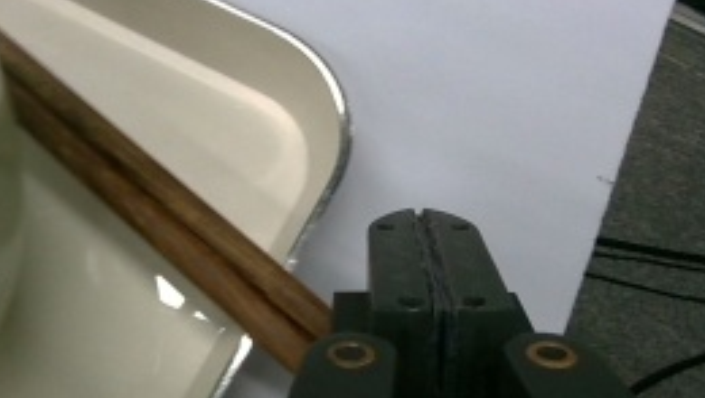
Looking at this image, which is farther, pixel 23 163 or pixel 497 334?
pixel 23 163

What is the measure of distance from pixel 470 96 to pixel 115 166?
0.089m

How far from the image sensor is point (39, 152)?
136 millimetres

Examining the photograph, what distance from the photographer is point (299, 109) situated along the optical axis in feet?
0.468

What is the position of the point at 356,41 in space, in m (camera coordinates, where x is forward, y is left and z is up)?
(0.158, -0.001, 0.042)

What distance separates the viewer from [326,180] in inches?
4.82

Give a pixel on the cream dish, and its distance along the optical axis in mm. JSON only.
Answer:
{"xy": [242, 104], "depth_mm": 147}

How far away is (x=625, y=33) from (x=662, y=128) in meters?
0.858

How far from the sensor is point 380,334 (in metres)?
0.077

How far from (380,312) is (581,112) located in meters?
0.106

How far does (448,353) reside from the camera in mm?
78

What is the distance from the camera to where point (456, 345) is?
77 mm

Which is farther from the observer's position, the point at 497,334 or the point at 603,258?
the point at 603,258

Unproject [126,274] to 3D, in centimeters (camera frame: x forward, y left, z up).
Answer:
(12.7, 4.8, -1.6)

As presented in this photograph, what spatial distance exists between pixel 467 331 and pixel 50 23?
0.132m

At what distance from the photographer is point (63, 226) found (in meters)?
0.130

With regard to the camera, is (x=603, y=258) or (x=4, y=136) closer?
(x=4, y=136)

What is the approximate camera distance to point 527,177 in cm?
14.7
